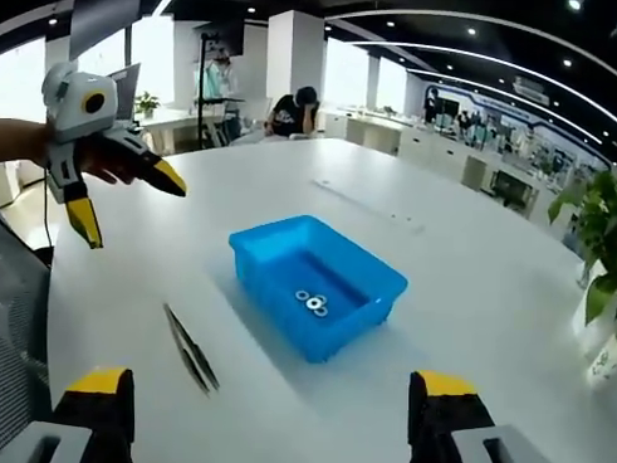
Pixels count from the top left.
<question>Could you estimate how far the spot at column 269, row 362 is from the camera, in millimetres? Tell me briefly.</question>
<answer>About 212 mm.</answer>
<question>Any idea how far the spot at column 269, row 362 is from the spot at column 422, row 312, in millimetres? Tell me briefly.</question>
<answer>It's about 192 mm.</answer>
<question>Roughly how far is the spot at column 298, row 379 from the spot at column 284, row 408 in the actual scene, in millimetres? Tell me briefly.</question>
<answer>I'd say 31 mm.</answer>
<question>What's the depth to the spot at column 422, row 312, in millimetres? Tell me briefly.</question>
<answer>Maybe 291 mm.</answer>
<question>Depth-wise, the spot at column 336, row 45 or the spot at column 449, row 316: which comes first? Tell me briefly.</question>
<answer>The nearer one is the spot at column 449, row 316.</answer>
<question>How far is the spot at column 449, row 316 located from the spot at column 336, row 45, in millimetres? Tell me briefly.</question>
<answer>The distance is about 5133 mm.</answer>
